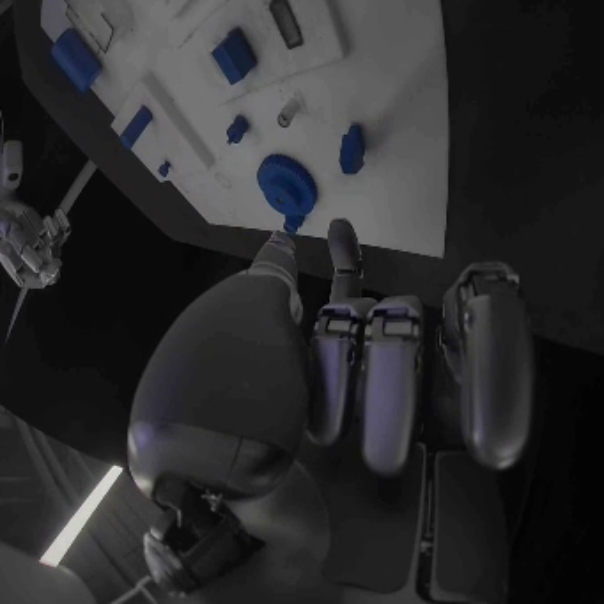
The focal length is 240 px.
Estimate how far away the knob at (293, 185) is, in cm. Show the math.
Real size ≈ 4.6 cm
Opposite edges: (269, 202), (310, 174)
Size in pixels = √((310 - 269)² + (202 - 174)²) = 50 px
Depth = focal length × real size / size in pixels = 240 × 4.6 / 50 = 22.1 cm
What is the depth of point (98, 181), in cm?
102.9
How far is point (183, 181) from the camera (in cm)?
32.8
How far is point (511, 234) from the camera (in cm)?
14.0
